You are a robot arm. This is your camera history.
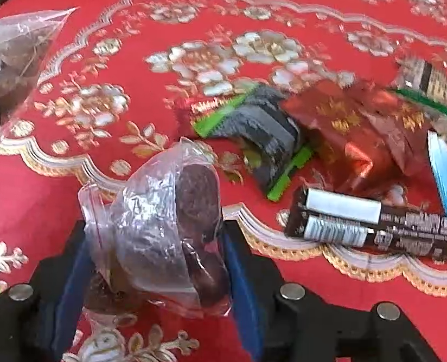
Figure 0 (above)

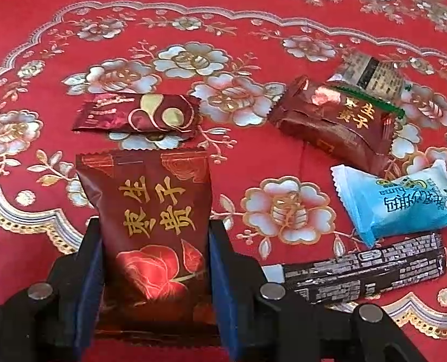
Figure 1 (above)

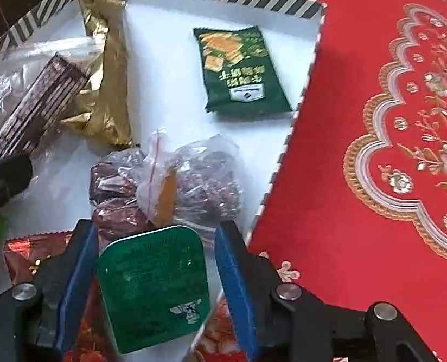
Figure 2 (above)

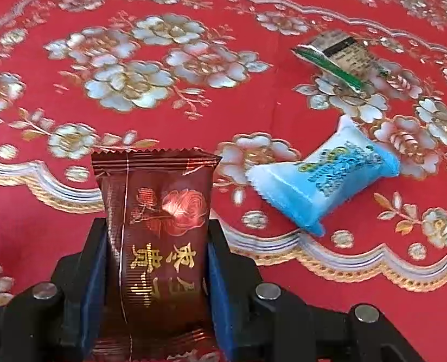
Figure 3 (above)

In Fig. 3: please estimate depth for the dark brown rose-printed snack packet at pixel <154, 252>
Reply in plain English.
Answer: The dark brown rose-printed snack packet at pixel <154, 252> sits about 10.4 cm away.
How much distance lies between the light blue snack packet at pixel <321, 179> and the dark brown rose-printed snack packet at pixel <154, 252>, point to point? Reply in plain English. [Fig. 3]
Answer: My estimate is 9.1 cm.
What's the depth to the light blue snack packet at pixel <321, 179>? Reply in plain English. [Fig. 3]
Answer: About 15.8 cm from the camera.
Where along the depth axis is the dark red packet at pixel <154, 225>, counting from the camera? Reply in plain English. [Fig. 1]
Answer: It's about 10.6 cm away.
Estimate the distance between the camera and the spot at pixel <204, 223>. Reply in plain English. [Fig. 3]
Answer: 11.1 cm or so.
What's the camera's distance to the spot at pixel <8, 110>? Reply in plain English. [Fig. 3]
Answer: The camera is 19.1 cm from the spot at pixel <8, 110>.
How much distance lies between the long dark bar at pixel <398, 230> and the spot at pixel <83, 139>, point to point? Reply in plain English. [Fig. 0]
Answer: That's roughly 20.1 cm.
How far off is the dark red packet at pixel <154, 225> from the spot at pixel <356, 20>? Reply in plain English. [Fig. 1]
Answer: It comes to 32.2 cm.
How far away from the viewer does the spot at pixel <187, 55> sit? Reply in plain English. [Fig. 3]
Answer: Roughly 23.9 cm from the viewpoint.
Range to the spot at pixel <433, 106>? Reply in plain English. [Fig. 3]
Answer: Depth: 24.2 cm.
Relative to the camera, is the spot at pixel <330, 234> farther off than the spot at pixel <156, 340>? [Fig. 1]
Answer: yes
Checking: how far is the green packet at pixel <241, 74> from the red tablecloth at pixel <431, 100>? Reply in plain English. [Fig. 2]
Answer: The distance is about 15.4 cm.
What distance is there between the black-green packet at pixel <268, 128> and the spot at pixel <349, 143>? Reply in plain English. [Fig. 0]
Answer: Approximately 4.7 cm.
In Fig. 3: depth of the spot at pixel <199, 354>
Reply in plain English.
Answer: Its depth is about 13.1 cm.
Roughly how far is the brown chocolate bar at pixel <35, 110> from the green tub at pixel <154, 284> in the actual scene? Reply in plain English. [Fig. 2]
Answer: Estimated: 11.4 cm.
